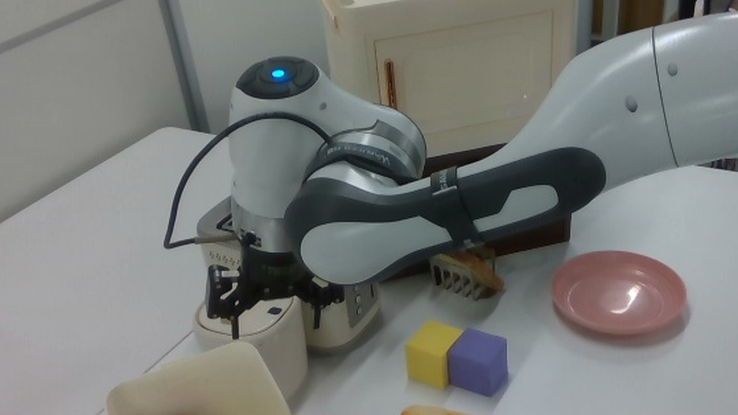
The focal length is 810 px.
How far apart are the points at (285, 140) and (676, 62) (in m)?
0.316
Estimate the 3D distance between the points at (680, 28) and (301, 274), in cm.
43.1
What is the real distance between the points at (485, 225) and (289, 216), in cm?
15.8
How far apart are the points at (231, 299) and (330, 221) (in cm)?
30.3
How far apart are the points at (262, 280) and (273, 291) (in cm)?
5.0
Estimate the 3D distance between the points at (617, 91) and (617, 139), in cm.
3.4
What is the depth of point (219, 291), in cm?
84.2
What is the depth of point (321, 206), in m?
0.628
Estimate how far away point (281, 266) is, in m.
0.802
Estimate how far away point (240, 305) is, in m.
0.862
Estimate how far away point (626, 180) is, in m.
0.617
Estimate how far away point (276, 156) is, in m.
0.693
